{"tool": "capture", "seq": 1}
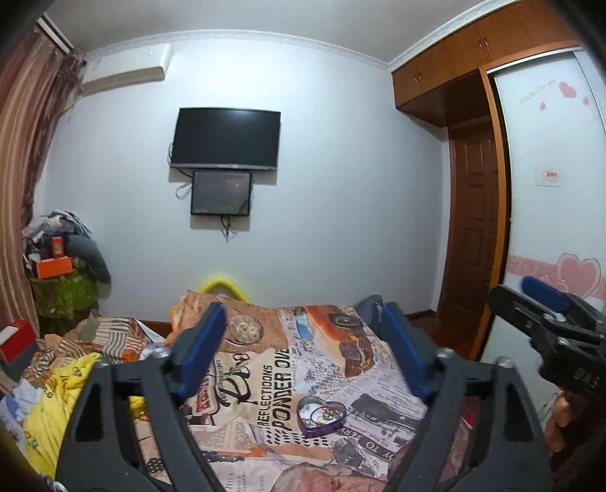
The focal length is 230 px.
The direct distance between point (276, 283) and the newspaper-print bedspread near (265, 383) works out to 1.18 m.
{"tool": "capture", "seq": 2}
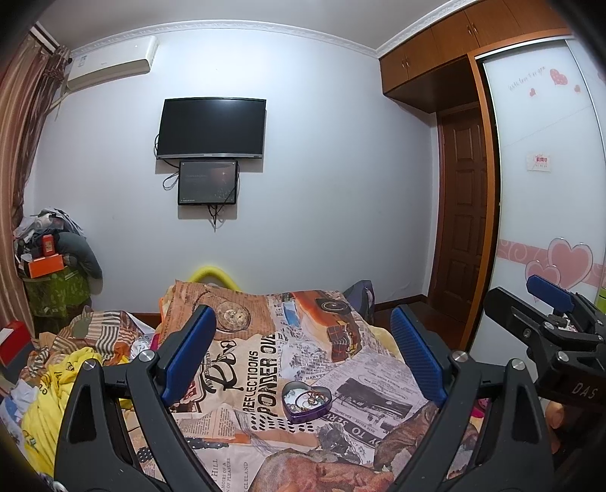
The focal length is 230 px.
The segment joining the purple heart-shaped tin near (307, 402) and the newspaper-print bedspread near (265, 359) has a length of 0.18 m.
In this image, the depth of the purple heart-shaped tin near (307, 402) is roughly 0.38 m.
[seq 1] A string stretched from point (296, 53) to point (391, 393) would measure 2.21 m.
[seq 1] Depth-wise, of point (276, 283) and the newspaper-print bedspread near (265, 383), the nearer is the newspaper-print bedspread near (265, 383).
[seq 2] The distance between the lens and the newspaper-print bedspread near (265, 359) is 0.52 m.
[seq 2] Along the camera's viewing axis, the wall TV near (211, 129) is 1.30 m out.
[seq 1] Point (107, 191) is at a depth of 1.20 m.
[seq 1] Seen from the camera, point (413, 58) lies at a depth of 1.36 m.
